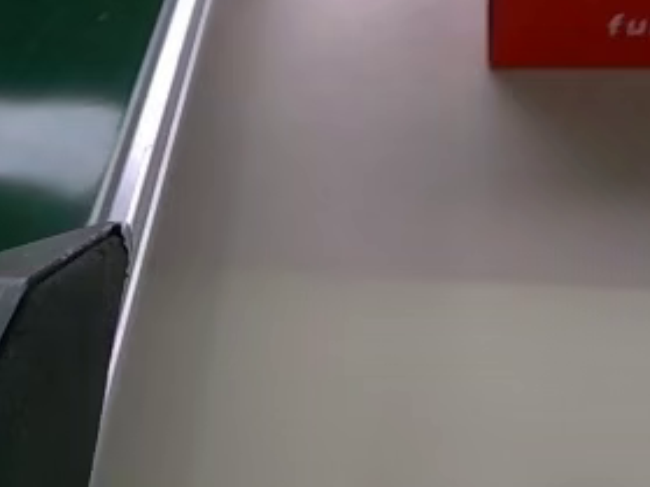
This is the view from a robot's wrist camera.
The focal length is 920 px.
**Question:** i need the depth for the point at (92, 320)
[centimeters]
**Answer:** 9.4 centimeters

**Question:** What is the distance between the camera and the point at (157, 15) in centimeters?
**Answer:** 30.6 centimeters

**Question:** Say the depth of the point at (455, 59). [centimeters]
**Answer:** 41.9 centimeters

